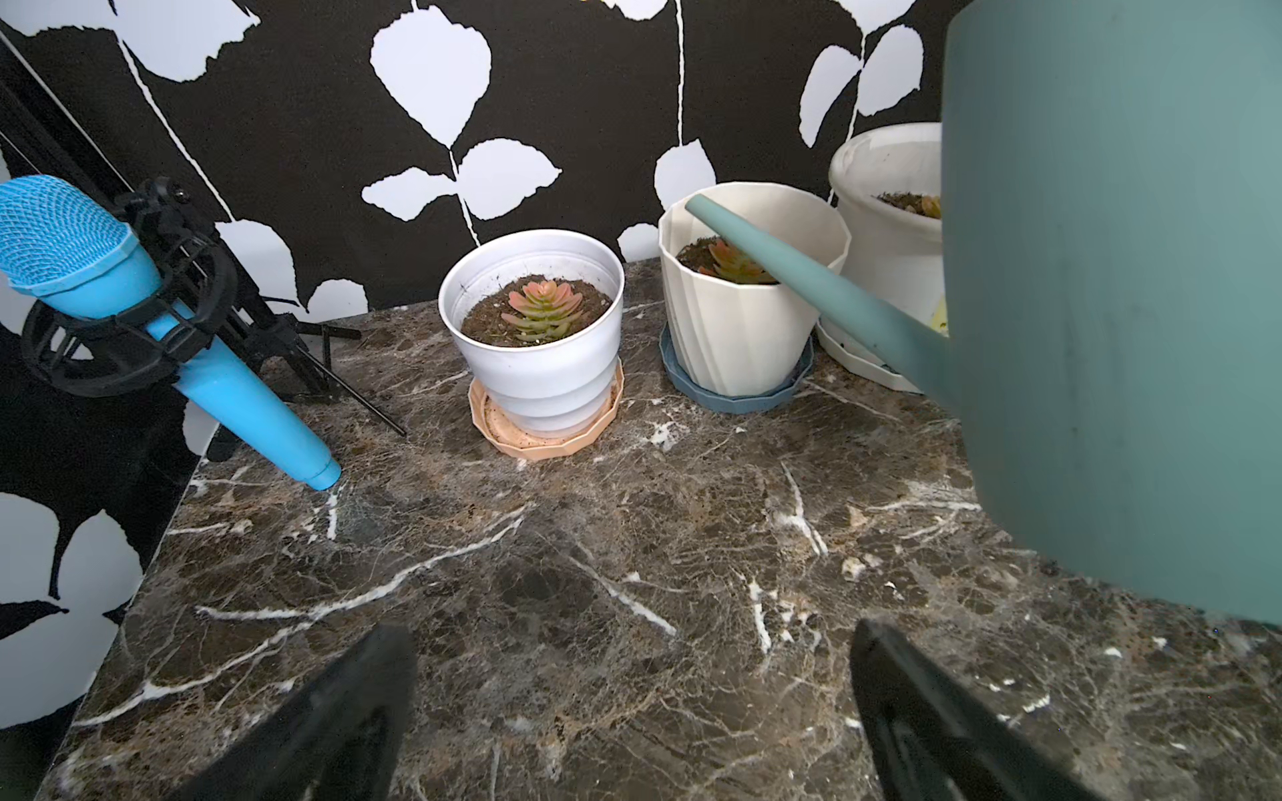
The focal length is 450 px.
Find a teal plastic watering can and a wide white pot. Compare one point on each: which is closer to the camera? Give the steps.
Teal plastic watering can: at (1106, 371), depth: about 11.8 cm
Wide white pot: at (545, 382), depth: about 30.1 cm
Comparison: 11.8 < 30.1
Closer: teal plastic watering can
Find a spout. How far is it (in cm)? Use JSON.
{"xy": [888, 332], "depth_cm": 20.3}
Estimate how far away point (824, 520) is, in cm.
31.6
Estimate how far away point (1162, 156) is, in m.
0.10
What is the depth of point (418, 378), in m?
0.44
